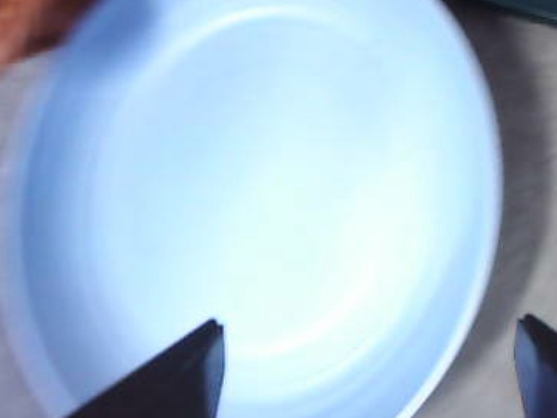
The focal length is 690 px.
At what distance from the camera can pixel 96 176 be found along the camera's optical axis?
307 mm

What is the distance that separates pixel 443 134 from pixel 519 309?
2.53 inches

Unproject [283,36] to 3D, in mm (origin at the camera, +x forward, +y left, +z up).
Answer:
(275, -2, 69)

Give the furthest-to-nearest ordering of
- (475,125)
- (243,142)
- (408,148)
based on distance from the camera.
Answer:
(243,142) > (408,148) > (475,125)

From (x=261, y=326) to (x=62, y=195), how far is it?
0.10 meters

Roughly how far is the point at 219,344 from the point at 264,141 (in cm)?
16.4

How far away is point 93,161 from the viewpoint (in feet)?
1.00

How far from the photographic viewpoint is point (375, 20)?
250mm

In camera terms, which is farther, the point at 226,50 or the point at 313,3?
the point at 226,50

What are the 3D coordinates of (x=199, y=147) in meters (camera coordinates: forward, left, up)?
(0.292, 0.032, 0.026)

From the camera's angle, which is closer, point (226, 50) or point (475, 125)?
point (475, 125)

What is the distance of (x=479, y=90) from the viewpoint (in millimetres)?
210

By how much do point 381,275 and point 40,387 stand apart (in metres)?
0.16

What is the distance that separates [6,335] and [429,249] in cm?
19.9

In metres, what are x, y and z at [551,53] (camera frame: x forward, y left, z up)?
(0.225, -0.092, 0.053)

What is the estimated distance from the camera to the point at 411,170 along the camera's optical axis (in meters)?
0.24

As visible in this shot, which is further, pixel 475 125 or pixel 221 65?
pixel 221 65

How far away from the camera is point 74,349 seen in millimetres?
288

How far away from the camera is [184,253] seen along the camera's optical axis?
0.951ft

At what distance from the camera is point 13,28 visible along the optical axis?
0.867ft

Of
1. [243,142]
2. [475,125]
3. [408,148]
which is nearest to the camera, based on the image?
[475,125]

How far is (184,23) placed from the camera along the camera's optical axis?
0.29 meters

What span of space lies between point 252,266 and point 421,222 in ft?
0.23
